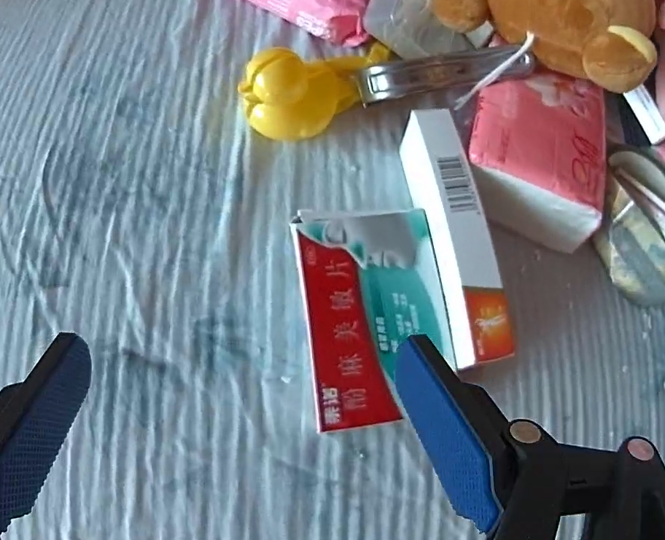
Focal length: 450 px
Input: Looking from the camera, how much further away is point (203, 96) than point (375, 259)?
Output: The front-to-back separation from point (375, 259) back to point (203, 96) is 4.3cm.
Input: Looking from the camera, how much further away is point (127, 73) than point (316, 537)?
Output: The front-to-back separation from point (316, 537) back to point (127, 73) is 7.2cm.
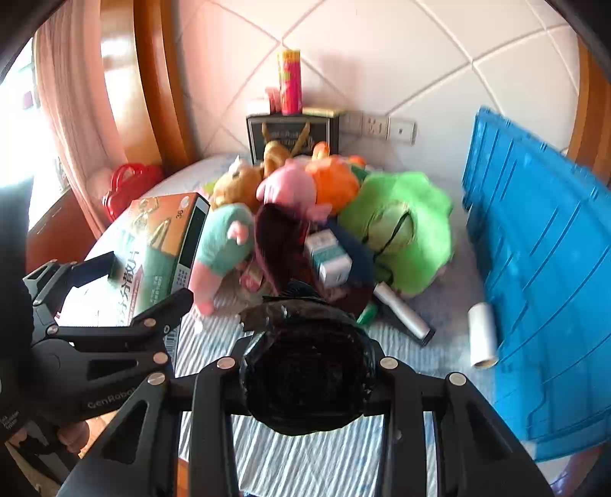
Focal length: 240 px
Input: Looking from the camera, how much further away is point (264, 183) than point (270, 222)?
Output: The front-to-back separation from point (270, 222) back to point (264, 183) is 7.3cm.
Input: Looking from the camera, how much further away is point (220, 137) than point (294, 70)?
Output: The front-to-back separation from point (294, 70) back to point (220, 137) is 33.7cm.
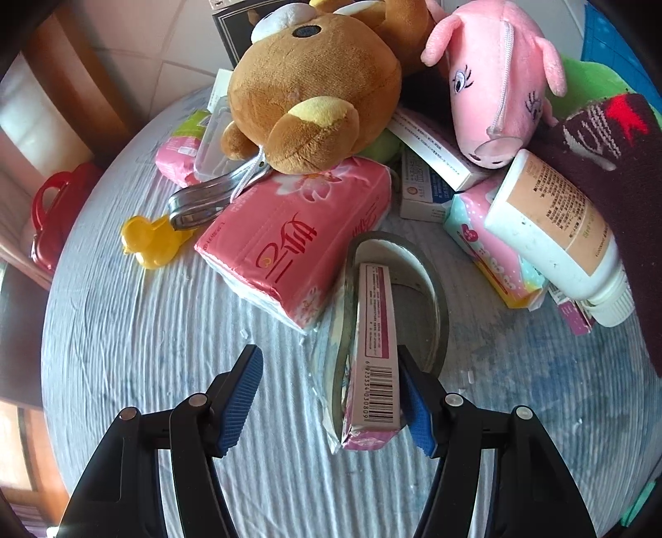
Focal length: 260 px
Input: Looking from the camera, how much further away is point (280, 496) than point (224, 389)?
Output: The front-to-back separation from point (224, 389) back to point (280, 496) is 4.4cm.
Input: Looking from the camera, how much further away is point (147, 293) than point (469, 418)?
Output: The front-to-back separation from point (469, 418) back to point (147, 293) is 14.1cm.
